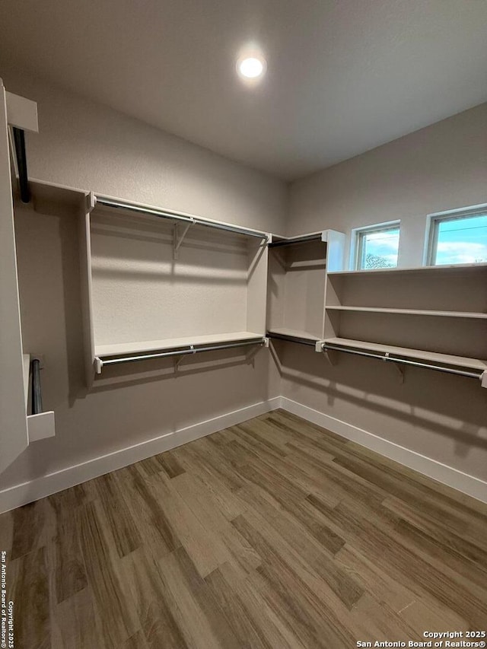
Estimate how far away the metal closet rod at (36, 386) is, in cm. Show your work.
Edges: (35, 358), (36, 414)
Physical size ≈ 26.0 cm
Apparent size = √((36 - 35)² + (414 - 358)²) = 56 px
Focal length ≈ 270 px
Depth = focal length · physical size / apparent size = 270 · 26.0 / 56 = 125.4 cm
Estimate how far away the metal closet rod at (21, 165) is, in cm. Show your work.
Edges: (18, 128), (25, 203)
Physical size ≈ 35.9 cm
Apparent size = √((25 - 18)² + (203 - 128)²) = 75 px
Depth = focal length · physical size / apparent size = 270 · 35.9 / 75 = 129.2 cm
